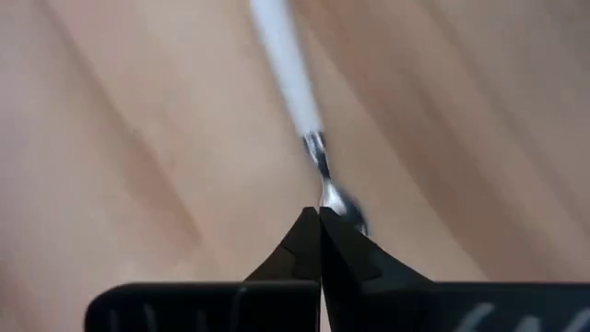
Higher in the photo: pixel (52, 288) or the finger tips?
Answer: The finger tips are higher in the photo.
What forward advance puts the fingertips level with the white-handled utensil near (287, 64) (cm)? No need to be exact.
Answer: About 6cm, forward only.
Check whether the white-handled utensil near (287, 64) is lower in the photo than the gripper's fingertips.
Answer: No.
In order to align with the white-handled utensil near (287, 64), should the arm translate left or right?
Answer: Left for the white-handled utensil near (287, 64).
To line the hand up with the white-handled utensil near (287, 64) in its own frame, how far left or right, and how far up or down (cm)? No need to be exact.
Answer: Move the gripper 1cm left and 5cm up.
